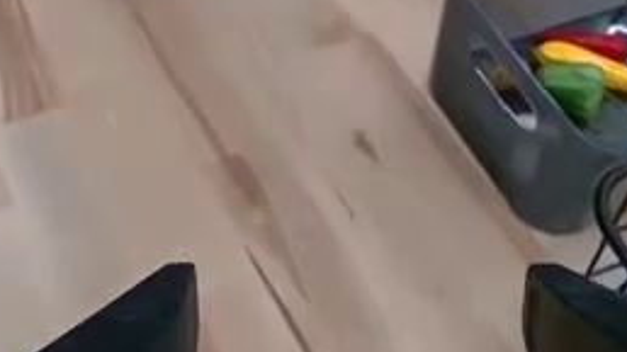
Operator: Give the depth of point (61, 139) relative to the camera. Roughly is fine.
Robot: Around 394 millimeters.
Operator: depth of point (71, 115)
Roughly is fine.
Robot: Around 404 millimeters.
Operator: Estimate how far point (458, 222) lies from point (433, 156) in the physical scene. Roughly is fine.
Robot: Around 40 millimeters.
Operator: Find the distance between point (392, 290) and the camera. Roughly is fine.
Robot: Around 373 millimeters.
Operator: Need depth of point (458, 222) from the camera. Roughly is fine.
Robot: Around 399 millimeters.
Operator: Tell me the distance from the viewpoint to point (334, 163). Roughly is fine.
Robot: Around 409 millimeters.
